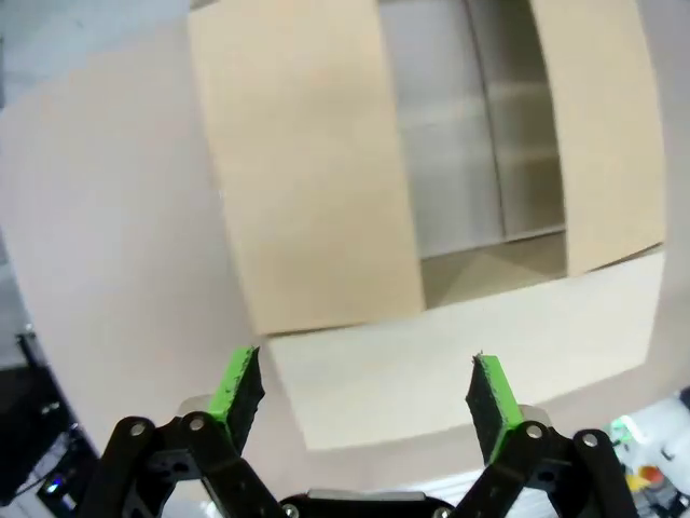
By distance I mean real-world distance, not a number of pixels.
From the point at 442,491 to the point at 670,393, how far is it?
1.436 feet

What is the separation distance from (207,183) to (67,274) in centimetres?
21.5

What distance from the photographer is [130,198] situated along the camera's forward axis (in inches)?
13.91

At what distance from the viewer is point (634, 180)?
9.43 inches

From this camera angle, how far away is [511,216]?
35.5cm

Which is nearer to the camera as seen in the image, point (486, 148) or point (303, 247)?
point (303, 247)

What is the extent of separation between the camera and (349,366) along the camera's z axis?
28.5cm

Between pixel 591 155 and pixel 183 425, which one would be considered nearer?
pixel 183 425

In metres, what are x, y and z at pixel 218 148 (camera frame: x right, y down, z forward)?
(-0.083, -0.076, 0.239)

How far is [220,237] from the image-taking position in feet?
1.200

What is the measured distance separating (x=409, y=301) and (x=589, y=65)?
0.213m

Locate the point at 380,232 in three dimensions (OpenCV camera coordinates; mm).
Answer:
(22, -21, 251)

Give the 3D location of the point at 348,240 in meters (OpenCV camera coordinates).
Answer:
(0.002, -0.016, 0.252)

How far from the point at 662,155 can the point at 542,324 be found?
0.177m

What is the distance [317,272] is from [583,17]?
266 millimetres

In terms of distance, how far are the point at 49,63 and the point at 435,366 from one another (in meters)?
0.503

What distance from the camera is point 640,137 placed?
23.1 cm

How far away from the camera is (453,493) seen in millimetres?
628

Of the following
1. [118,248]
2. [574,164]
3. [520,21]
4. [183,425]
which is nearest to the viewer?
[183,425]

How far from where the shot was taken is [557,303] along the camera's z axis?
0.272m

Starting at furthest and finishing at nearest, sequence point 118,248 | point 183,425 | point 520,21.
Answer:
point 118,248 > point 520,21 > point 183,425

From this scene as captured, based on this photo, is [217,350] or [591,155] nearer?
[591,155]

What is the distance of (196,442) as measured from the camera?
89 millimetres
